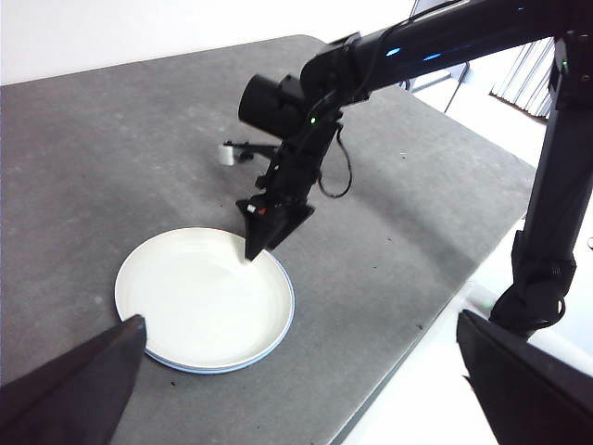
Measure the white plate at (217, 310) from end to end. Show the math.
True span ≈ 20.8 cm
Opposite edges: (115, 300), (294, 300)
Span in the image = 294 - 115 = 179 px
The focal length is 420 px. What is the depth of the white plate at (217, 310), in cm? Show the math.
Depth = focal length · true span / span in the image = 420 · 20.8 / 179 = 48.8 cm
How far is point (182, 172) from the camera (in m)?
0.682
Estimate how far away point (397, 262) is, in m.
0.653
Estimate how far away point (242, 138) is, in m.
0.790
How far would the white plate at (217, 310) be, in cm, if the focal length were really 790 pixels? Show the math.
Depth = focal length · true span / span in the image = 790 · 20.8 / 179 = 91.8 cm
